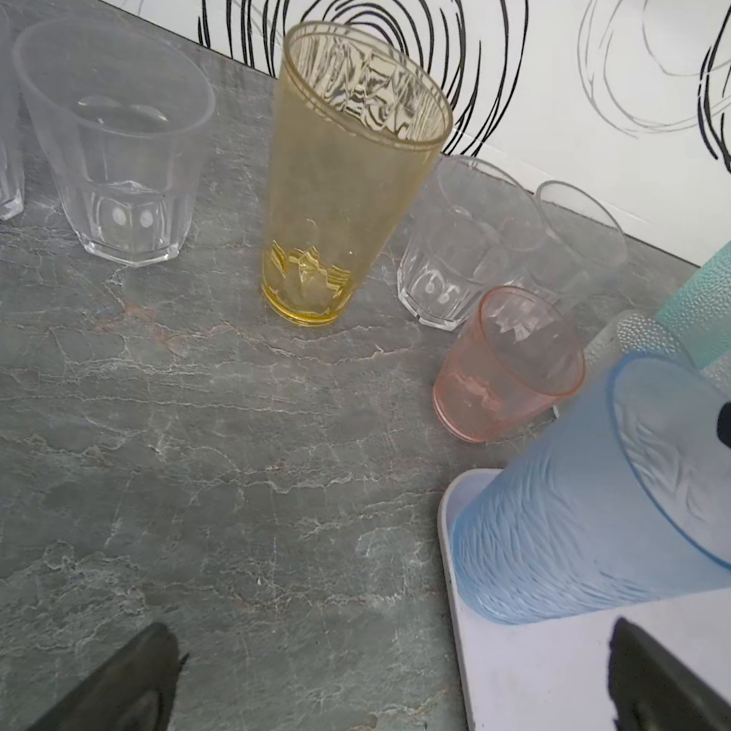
the amber tumbler near [345, 182] width across ... 8 cm
